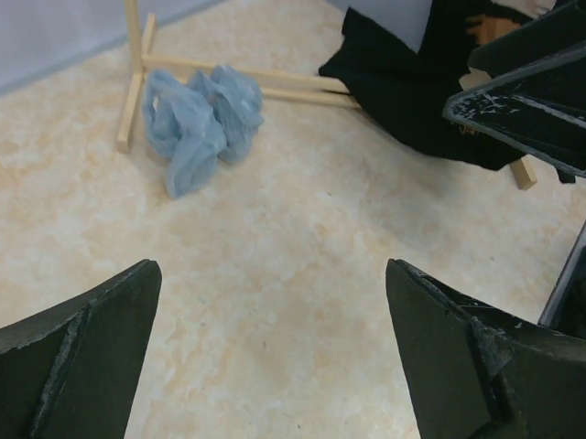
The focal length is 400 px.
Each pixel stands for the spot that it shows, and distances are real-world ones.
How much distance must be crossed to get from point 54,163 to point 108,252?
0.144 meters

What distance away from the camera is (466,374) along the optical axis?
0.090 m

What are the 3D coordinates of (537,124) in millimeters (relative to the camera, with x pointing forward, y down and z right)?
(213, -50, 128)

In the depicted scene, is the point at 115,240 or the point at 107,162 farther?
the point at 107,162

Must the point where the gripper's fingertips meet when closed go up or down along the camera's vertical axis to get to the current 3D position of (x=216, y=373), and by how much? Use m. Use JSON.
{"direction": "down", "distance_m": 0.134}

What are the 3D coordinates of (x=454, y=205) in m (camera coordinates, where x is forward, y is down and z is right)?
(0.581, -0.020, 0.232)

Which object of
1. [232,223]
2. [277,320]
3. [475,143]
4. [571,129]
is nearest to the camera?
[571,129]

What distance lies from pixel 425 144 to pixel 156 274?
1.744ft

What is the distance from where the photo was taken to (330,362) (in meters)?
0.422

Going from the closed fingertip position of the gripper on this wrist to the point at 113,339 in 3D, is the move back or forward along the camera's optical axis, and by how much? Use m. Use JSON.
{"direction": "back", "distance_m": 0.043}

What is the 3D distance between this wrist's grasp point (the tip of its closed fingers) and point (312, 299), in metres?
0.315

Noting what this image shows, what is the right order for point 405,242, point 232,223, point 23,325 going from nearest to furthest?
1. point 23,325
2. point 232,223
3. point 405,242

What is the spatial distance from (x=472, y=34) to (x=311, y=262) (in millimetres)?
447

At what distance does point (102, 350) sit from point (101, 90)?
54.2 centimetres

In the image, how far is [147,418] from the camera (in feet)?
1.165

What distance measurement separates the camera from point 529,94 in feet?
0.684

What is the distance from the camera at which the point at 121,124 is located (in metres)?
0.491

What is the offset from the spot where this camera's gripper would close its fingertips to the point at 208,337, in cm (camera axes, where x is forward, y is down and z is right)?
(25.6, 10.3, -8.0)

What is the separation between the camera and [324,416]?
0.393 meters

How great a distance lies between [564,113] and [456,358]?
0.170 metres

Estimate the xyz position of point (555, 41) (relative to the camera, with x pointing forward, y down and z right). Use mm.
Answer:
(272, -120, 176)

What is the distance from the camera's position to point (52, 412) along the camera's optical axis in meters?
0.076

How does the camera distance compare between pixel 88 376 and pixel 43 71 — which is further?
pixel 43 71

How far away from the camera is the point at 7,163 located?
0.452m

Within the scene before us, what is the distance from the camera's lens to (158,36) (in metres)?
0.629

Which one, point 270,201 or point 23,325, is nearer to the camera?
point 23,325

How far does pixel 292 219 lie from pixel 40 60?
428 mm
